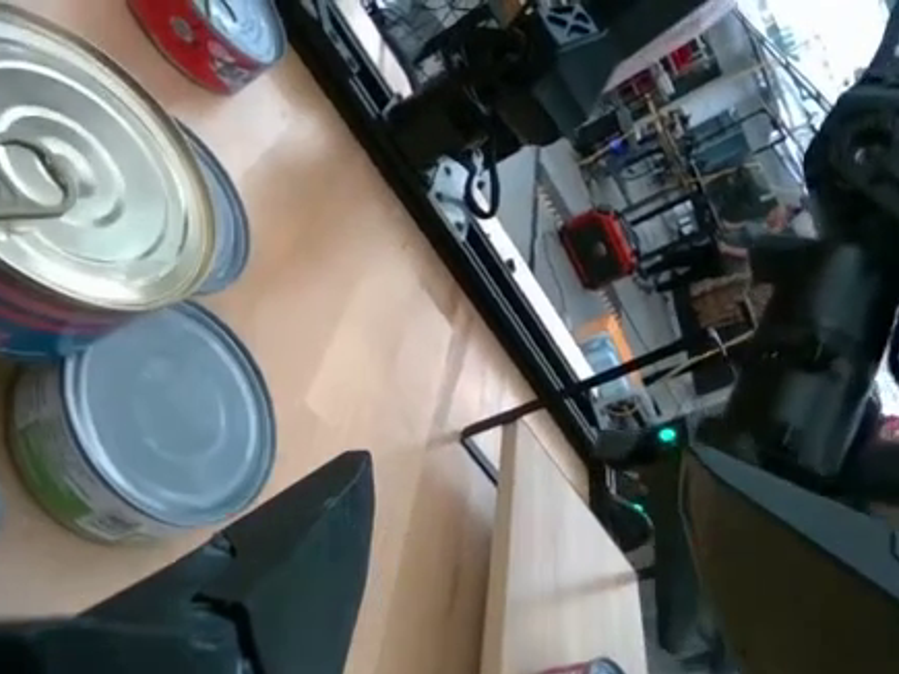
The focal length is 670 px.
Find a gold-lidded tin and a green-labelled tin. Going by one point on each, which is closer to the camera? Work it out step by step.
Gold-lidded tin: at (46, 174), depth ≈ 16.7 cm
Green-labelled tin: at (149, 437), depth ≈ 21.4 cm
Depths: 16.7 < 21.4
Closer to the camera: gold-lidded tin
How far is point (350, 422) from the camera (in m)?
0.362
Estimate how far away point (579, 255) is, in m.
4.540
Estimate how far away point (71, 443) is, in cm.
19.3
